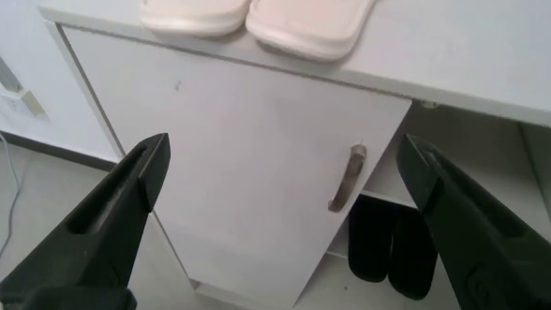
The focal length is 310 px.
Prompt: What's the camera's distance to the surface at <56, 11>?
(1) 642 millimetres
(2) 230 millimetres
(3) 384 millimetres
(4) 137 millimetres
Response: (2) 230 millimetres

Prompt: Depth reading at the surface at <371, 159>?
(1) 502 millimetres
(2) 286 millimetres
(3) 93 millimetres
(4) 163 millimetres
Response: (2) 286 millimetres

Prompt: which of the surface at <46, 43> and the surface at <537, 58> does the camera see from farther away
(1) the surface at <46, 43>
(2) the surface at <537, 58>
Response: (1) the surface at <46, 43>

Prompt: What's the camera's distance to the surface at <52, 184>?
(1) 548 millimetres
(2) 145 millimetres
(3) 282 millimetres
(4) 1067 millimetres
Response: (4) 1067 millimetres

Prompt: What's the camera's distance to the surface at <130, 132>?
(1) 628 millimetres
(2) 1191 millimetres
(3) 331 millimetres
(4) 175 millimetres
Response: (3) 331 millimetres

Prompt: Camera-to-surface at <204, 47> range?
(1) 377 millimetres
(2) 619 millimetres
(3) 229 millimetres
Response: (3) 229 millimetres

